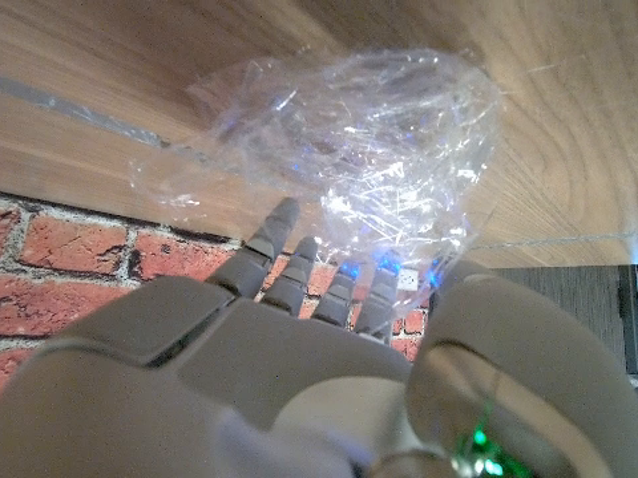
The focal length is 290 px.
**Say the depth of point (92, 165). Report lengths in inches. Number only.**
9.7

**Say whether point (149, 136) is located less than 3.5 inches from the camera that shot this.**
nope

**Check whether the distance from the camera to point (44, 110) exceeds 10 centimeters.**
yep

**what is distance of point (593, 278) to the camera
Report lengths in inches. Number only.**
50.5

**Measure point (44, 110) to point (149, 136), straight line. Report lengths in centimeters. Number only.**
4.8

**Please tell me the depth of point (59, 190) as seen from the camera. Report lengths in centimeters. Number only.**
32.1

